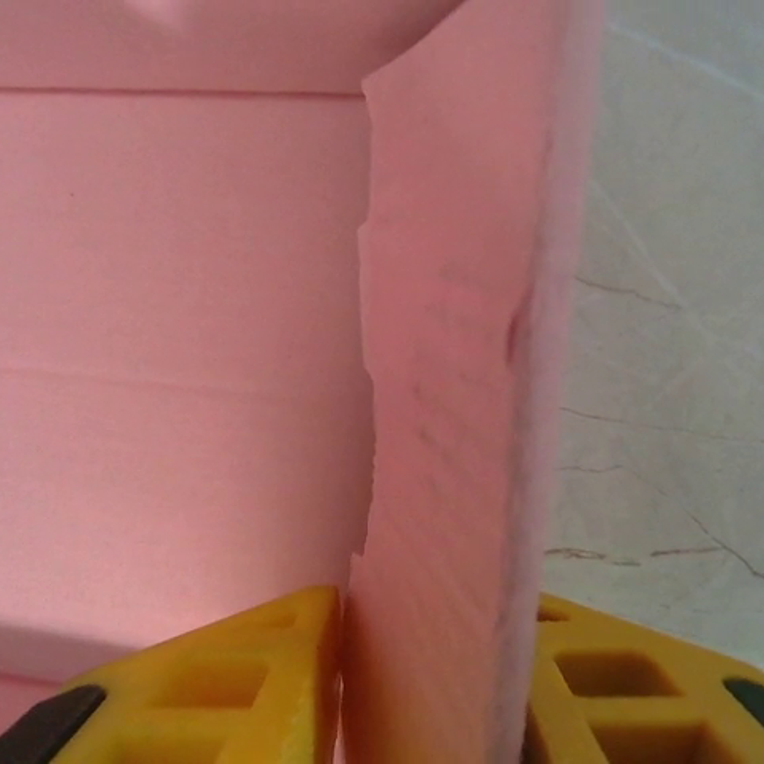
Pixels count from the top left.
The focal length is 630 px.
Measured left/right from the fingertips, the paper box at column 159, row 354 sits 1.6 inches left.
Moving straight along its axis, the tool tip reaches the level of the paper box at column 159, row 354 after 0.9 inches.
